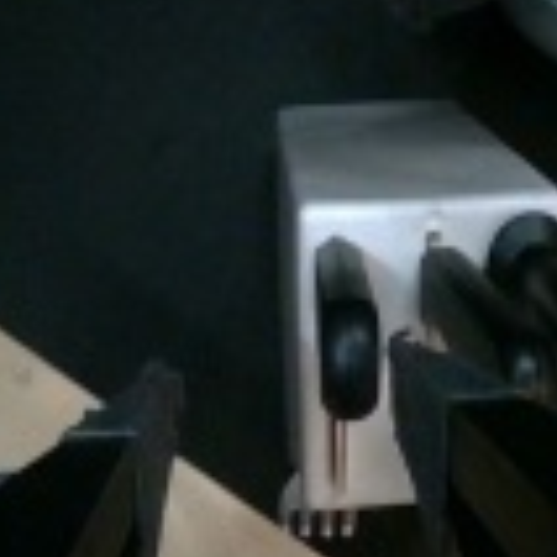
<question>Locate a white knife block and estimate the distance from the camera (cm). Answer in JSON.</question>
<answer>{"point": [423, 207], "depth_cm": 22}</answer>
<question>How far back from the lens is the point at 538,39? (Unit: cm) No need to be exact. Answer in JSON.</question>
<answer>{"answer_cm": 34}</answer>
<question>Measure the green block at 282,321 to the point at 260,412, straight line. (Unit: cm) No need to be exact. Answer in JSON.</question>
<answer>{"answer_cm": null}</answer>
